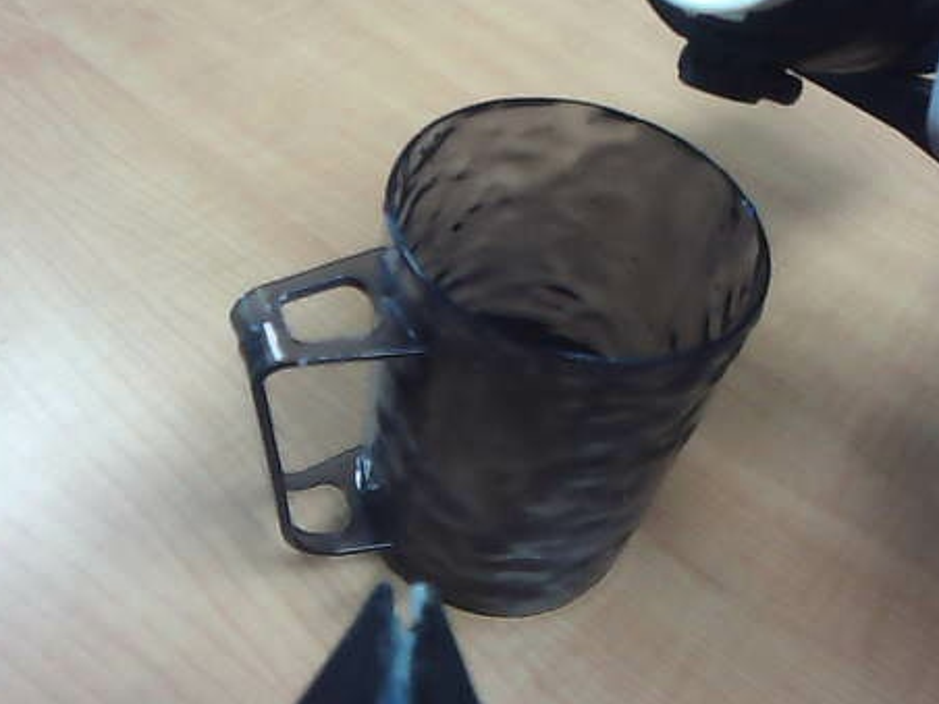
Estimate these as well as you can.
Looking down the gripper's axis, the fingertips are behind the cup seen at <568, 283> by 0.142 m.
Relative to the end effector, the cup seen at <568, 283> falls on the right.
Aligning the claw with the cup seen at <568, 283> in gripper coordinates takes 0.028 m to the right and 0.047 m down.
